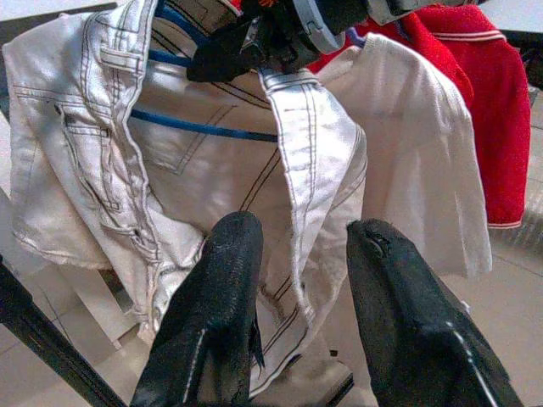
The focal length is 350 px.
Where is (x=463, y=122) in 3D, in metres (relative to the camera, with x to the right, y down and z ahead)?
(0.173, -0.075, 0.314)

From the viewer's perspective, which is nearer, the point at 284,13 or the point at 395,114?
the point at 284,13

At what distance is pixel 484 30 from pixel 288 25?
30.8 cm

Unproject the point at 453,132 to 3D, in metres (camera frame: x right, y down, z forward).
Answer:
(0.169, -0.067, 0.323)

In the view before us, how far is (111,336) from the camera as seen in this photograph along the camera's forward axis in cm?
87.6

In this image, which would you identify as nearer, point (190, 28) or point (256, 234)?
point (256, 234)

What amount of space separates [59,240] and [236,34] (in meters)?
0.311

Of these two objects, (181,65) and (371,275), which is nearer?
(371,275)

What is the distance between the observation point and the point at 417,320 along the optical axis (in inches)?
2.37

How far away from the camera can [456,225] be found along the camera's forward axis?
37.4 centimetres

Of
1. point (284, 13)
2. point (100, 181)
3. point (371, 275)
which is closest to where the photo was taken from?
point (371, 275)

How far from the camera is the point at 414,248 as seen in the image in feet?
0.259

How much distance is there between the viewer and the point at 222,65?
0.246 m

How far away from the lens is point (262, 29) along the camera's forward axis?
0.217 meters

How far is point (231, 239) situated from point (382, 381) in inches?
1.71

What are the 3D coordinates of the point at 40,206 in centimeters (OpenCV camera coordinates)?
(-25.4, 0.3, 37.3)

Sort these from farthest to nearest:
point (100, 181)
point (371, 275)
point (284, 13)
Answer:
point (100, 181) > point (284, 13) > point (371, 275)

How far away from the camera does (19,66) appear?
281 mm

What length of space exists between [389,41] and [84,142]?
285 millimetres

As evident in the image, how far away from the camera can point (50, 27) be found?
0.878ft

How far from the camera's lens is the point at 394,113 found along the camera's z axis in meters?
0.340

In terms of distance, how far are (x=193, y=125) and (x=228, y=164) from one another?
2.05 inches

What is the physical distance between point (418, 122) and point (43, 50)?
0.332m
